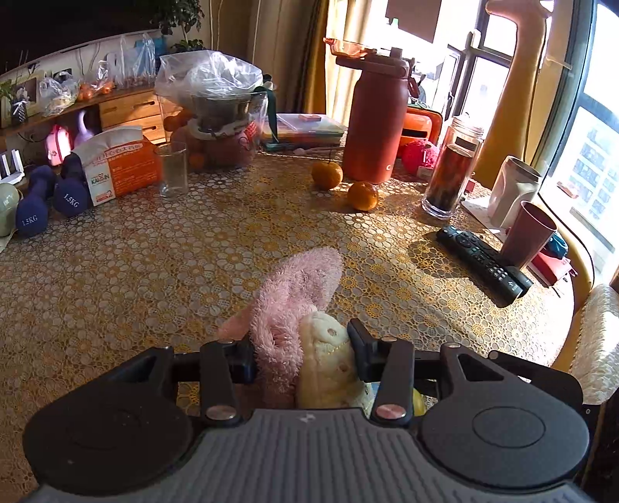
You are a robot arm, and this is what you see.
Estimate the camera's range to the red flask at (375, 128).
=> 451 mm
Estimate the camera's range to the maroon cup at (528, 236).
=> 342 mm
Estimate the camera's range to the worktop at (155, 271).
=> 296 mm
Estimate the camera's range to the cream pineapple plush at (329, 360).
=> 108 mm
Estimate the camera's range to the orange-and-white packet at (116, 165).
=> 357 mm
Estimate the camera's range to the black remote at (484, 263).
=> 361 mm
